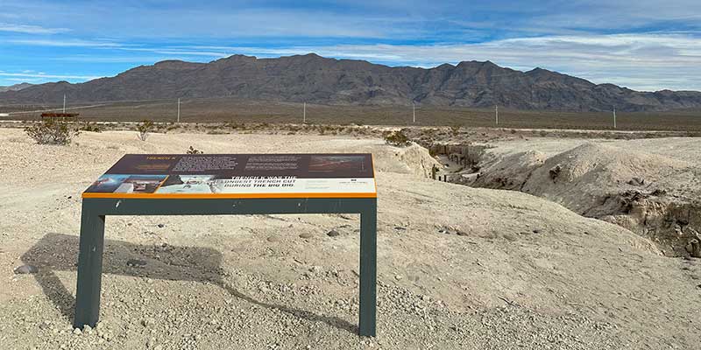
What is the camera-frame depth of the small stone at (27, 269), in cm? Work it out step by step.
Edges: (14, 269), (37, 269)
Actual size parallel to the image plane: about 22.3 cm
Size in pixels = 37 - 14 = 23 px
Focal length: about 560 px
Distance from the camera = focal length * actual size / size in pixels = 560 * 22.3 / 23 = 543.0 cm
